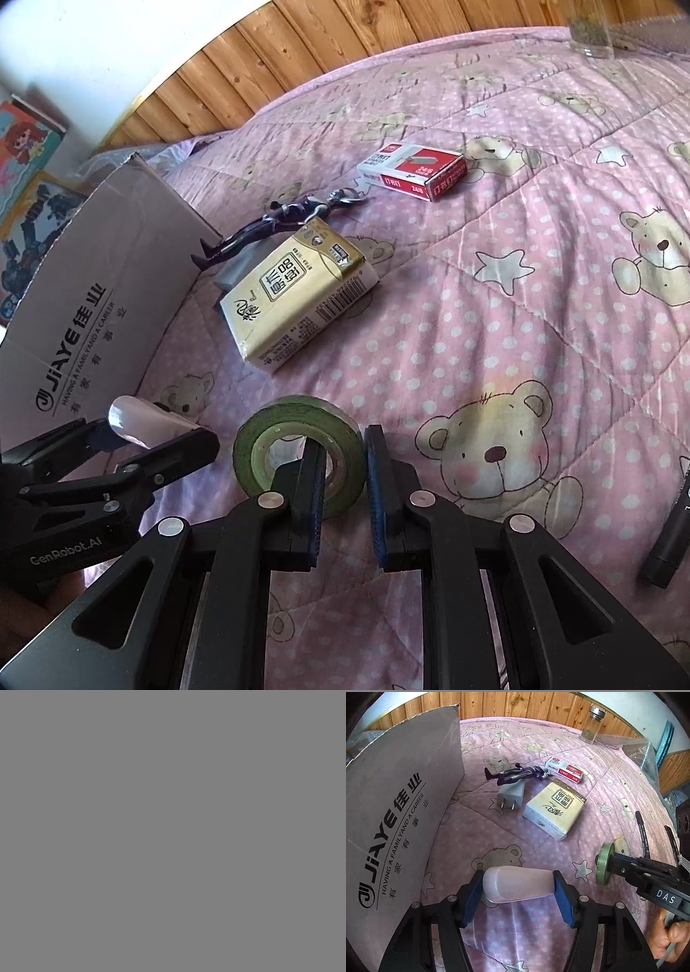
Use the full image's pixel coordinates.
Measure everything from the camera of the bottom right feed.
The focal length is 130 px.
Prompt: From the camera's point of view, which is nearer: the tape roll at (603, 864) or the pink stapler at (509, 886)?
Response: the pink stapler

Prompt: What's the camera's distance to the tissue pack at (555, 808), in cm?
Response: 15.7 centimeters

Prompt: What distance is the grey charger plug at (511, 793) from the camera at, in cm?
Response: 17.2 centimeters

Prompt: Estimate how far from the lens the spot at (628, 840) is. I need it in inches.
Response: 7.2 inches

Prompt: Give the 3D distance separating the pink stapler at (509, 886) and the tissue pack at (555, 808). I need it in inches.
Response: 4.5 inches

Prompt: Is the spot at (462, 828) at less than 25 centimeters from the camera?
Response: yes

